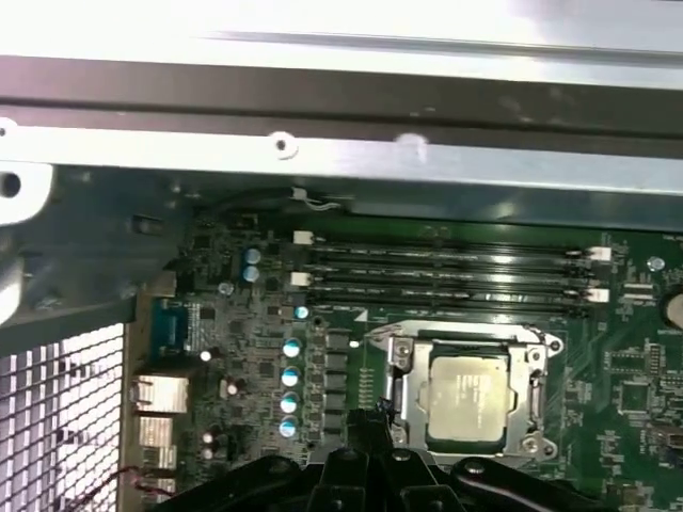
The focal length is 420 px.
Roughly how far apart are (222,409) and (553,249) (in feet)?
0.641

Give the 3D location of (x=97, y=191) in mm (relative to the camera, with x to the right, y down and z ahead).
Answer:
(-63, -18, 109)

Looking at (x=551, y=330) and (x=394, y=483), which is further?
(x=551, y=330)

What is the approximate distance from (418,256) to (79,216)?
0.524ft

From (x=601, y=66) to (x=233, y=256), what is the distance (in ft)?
0.768

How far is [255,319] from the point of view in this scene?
0.226 metres

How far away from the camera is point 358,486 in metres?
0.091

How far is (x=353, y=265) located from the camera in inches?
8.81

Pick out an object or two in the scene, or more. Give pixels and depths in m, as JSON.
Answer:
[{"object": "cpu", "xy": [470, 395], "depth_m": 0.217}]

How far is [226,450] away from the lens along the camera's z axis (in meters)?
0.217

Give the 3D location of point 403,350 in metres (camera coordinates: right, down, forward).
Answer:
(0.033, 0.046, 0.220)

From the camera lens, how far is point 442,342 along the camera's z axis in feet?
0.720

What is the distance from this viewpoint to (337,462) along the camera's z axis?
0.102 metres

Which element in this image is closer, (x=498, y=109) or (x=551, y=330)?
(x=498, y=109)

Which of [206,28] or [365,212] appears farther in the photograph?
[206,28]

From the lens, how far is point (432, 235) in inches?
8.82

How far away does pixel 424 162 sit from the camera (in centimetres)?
7.5

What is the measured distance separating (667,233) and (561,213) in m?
0.080
